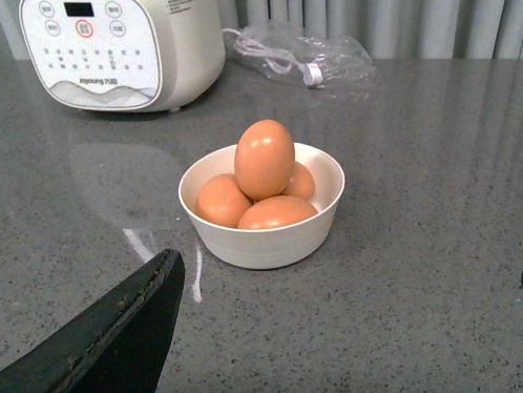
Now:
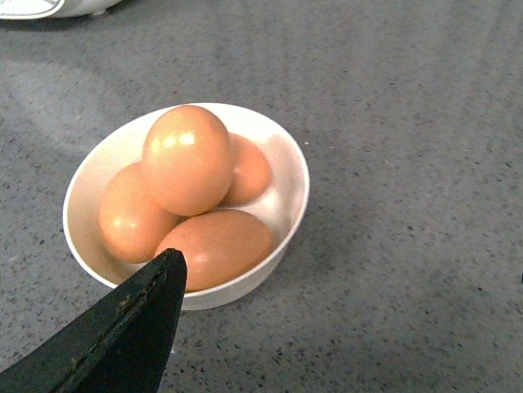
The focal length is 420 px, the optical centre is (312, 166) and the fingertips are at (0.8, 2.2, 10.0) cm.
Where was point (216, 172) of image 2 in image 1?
[283, 164]
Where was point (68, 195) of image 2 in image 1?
[180, 186]
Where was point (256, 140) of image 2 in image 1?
[304, 162]
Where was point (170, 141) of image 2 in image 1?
[255, 143]
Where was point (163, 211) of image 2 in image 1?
[243, 196]
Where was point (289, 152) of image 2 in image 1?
[328, 165]
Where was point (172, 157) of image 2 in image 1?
[256, 153]
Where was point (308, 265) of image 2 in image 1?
[345, 246]
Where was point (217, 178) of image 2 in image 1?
[284, 168]
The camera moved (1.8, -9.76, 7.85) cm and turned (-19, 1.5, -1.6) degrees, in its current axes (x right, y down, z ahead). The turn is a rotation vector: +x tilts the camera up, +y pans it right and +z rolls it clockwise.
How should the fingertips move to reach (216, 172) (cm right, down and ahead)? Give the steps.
Same point in image 1: (283, 164)
Lens distortion: small
Without the rotation = (283, 164) rotated by (19, -1.5, 1.6) degrees = (272, 18)
Parallax in y = 18 - 172 = -154 px
Pixels from centre = 18 - 166 = -148 px
Depth = (focal length * move down - pixels from centre * move ahead) / parallax = (420 * (-9.76) - (-148) * 7.85) / (-154) = (-4099.2 - (-1161.8)) / (-154) = -2937.4 / (-154) = 19.1 cm
Right of the camera = (x - centre x) * depth / focal length = (216 - 312) * 19.1 / 420 = -4.4 cm
Down from the camera = (y - centre y) * depth / focal length = (172 - 166) * 19.1 / 420 = 0.3 cm
From the fingertips = (right, down, depth) - fingertips = (-4.4, 0.3, 19.1) - (0.8, 2.2, 10.0) = (-5.2, -1.9, 9.1) cm
Between the fingers? no
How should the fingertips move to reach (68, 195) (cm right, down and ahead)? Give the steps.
Same point in image 1: (180, 186)
Lens distortion: small
Without the rotation = (180, 186) rotated by (19, -1.5, 1.6) degrees = (163, 39)
Parallax in y = 39 - 195 = -156 px
Pixels from centre = 39 - 166 = -127 px
Depth = (focal length * move down - pixels from centre * move ahead) / parallax = (420 * (-9.76) - (-127) * 7.85) / (-156) = (-4099.2 - (-996.95)) / (-156) = -3102.25 / (-156) = 19.9 cm
Right of the camera = (x - centre x) * depth / focal length = (68 - 312) * 19.9 / 420 = -11.6 cm
Down from the camera = (y - centre y) * depth / focal length = (195 - 166) * 19.9 / 420 = 1.4 cm
From the fingertips = (right, down, depth) - fingertips = (-11.6, 1.4, 19.9) - (0.8, 2.2, 10.0) = (-12.4, -0.8, 9.9) cm
Between the fingers? no
